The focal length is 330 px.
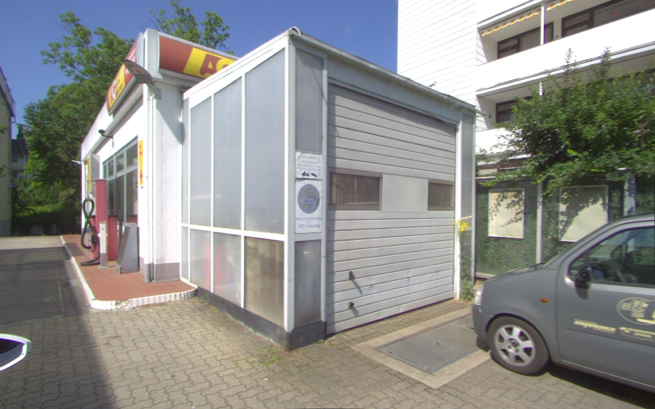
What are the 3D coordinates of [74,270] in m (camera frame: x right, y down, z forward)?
(-5.58, 1.28, 7.39)

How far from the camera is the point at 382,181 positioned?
185 inches

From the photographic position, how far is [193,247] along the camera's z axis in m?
6.16

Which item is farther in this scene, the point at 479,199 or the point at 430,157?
the point at 479,199

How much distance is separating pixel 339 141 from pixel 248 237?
5.52 feet

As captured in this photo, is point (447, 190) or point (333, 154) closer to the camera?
point (333, 154)

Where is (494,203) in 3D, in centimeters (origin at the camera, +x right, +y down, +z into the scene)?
(316, -14, 634)

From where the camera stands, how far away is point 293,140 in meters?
3.63

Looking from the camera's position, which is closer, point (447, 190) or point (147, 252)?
point (147, 252)

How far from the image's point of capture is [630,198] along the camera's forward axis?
4.73 m

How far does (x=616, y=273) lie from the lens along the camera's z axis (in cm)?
319

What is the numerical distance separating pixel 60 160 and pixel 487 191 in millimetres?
37019

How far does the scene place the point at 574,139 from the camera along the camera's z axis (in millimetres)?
5196

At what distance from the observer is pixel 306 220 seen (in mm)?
3807

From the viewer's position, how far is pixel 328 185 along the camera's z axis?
402cm

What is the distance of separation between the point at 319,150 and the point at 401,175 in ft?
5.29

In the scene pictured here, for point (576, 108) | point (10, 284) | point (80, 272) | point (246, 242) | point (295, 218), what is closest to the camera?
point (295, 218)

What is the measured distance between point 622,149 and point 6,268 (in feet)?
40.8

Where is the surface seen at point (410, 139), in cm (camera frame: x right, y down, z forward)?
(126, -105, 509)

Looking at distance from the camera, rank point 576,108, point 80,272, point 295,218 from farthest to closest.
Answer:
point 80,272, point 576,108, point 295,218

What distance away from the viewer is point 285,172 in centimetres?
369

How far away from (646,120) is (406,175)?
3.29m

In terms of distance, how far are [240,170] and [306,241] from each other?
1.50 metres
